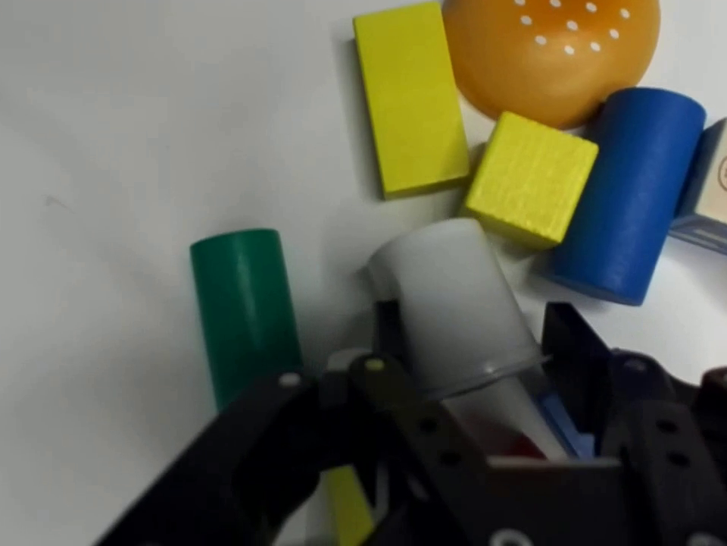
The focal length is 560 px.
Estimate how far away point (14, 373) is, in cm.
19.5
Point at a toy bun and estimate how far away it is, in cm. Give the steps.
Pixel: (553, 53)
Endpoints: (452, 64), (649, 64)
Span in the image = 649 - 452 = 197 px
Real span ≈ 6.6 cm
Depth = focal length · real span / span in the image = 560 · 6.6 / 197 = 18.8 cm
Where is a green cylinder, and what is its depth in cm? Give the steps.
Pixel: (243, 311)
Endpoints: (201, 326), (293, 309)
Span in the image = √((293 - 201)² + (326 - 309)²) = 94 px
Real span ≈ 2.8 cm
Depth = focal length · real span / span in the image = 560 · 2.8 / 94 = 16.7 cm
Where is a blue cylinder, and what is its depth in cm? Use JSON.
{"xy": [625, 198], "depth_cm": 16.8}
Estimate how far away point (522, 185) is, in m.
0.171
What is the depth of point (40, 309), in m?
0.196
